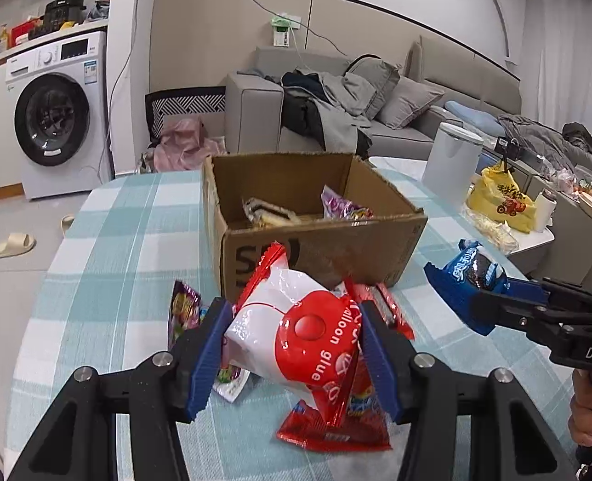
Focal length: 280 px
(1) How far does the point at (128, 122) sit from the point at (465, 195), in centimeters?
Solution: roughly 146.0 centimeters
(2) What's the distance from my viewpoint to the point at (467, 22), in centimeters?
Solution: roughly 170.1 centimeters
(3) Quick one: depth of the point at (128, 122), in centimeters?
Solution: roughly 113.0 centimeters
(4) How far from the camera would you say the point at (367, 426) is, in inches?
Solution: roughly 6.4 inches
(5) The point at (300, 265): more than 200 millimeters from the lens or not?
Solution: yes
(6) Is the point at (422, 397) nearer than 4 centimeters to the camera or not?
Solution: no
